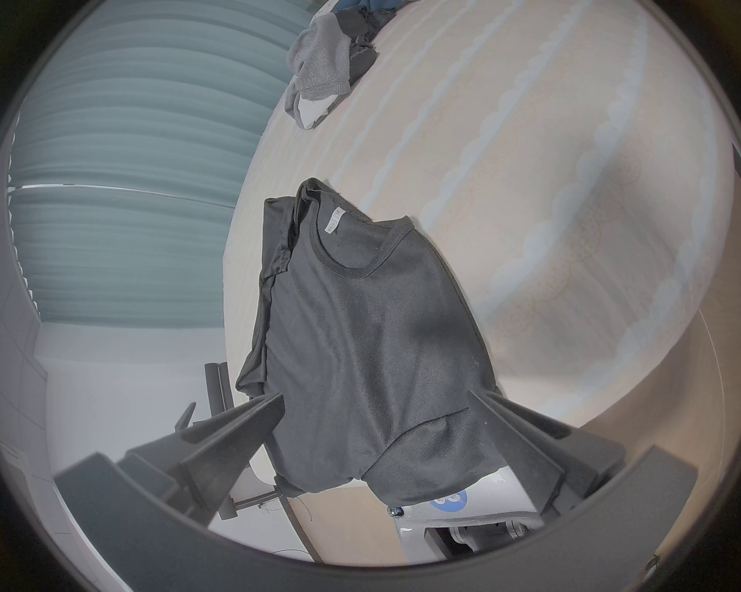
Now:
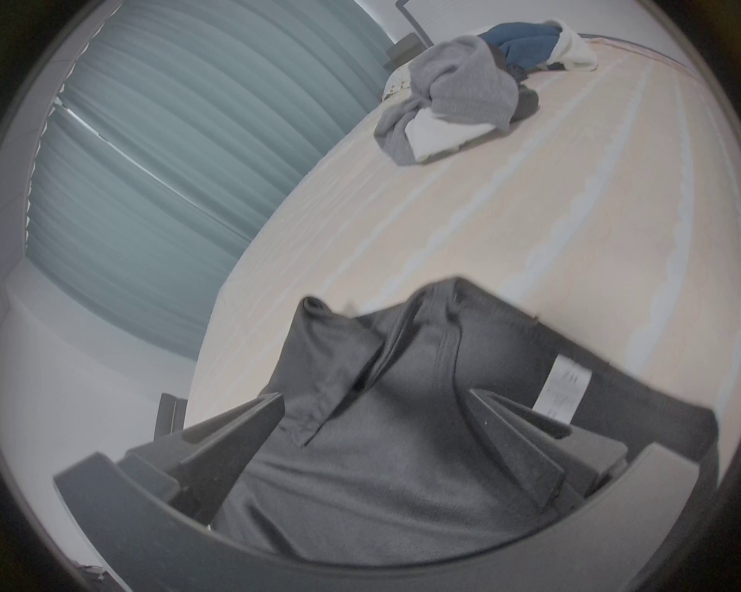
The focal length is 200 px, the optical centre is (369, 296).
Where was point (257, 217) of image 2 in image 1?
[234, 185]
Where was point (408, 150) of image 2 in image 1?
[301, 122]
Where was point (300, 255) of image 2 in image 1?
hidden
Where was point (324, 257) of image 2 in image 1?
hidden
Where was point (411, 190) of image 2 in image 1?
[306, 151]
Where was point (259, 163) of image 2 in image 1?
[218, 138]
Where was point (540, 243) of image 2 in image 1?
[337, 169]
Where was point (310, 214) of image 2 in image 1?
[267, 176]
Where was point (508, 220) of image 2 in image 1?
[331, 160]
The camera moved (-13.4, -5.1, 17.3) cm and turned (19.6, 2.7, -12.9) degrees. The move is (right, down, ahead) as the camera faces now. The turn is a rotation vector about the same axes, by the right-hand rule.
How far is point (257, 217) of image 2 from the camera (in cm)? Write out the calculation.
Match in image 1: (234, 185)
Lens distortion: too large to triangulate
Depth: about 123.0 cm
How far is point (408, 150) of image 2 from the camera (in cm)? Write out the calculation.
Match in image 1: (301, 122)
Lens distortion: too large to triangulate
Depth: about 22.9 cm
